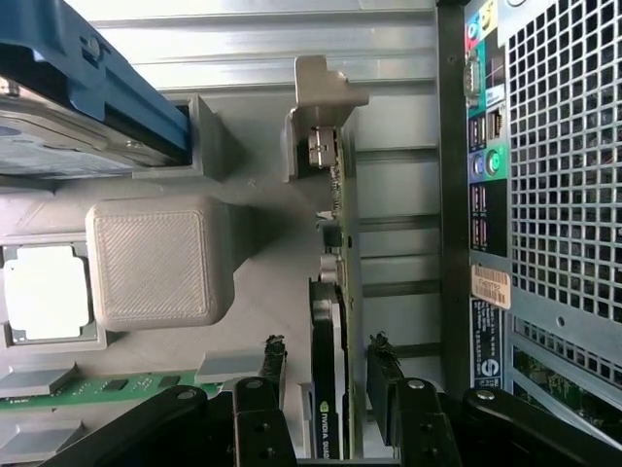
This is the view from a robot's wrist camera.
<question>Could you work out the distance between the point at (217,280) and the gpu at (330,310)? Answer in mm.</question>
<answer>My estimate is 75 millimetres.</answer>
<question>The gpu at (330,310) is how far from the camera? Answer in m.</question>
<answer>It's about 0.151 metres away.</answer>
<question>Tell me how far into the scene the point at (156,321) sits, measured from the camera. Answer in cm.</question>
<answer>Roughly 8.3 centimetres.</answer>
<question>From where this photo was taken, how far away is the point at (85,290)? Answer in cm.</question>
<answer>Estimated at 20.3 centimetres.</answer>
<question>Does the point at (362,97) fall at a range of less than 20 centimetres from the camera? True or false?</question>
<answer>true</answer>
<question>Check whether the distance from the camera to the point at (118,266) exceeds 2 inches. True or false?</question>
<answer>true</answer>
